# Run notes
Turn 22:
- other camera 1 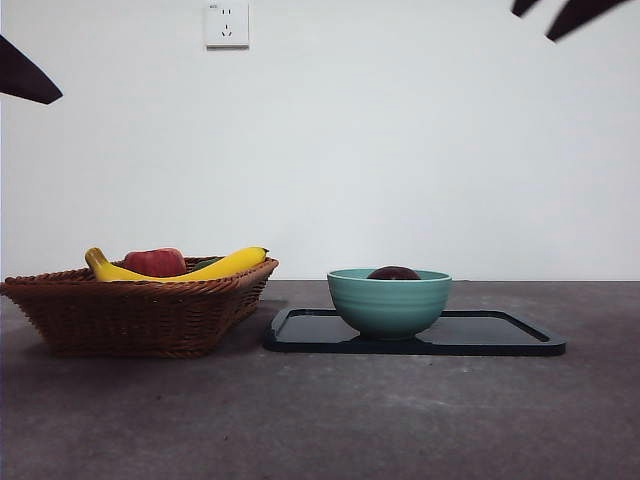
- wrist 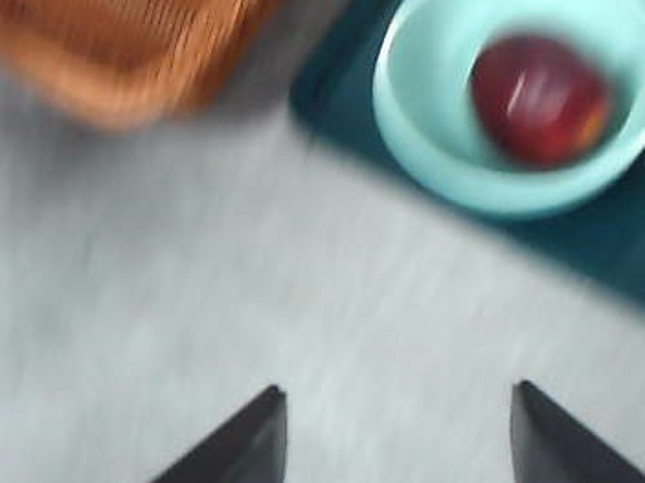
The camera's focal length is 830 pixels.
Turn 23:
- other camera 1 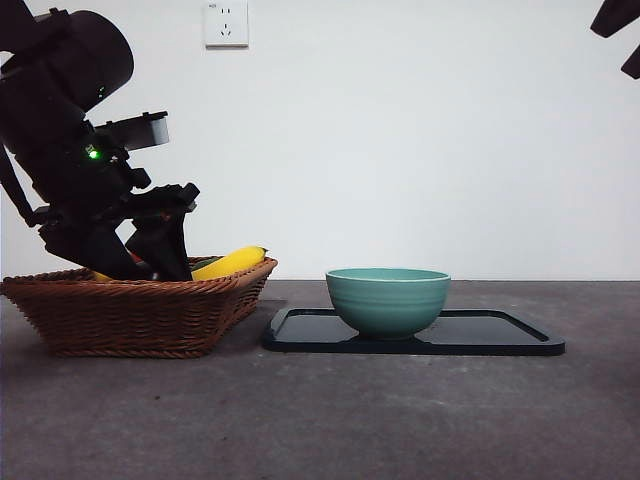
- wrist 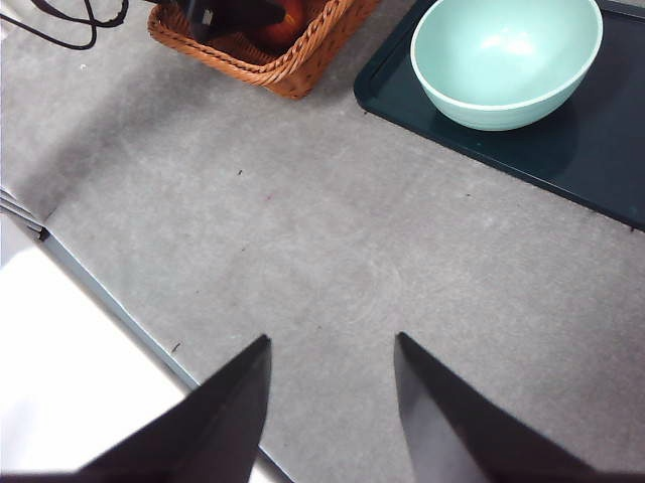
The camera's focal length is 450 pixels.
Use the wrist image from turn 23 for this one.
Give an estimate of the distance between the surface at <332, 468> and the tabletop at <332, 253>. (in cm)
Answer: Straight line: 14.5 cm.
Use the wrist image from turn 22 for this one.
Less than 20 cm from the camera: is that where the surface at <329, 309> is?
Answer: No.
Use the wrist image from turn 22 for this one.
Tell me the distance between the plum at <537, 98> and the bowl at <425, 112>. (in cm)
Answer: About 5.2 cm.
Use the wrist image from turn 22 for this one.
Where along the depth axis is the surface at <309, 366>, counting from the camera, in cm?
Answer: Approximately 36.7 cm.
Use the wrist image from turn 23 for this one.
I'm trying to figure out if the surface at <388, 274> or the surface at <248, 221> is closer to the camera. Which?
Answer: That's the surface at <388, 274>.
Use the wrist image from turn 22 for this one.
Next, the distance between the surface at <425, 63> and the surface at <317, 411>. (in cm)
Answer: The distance is about 16.0 cm.
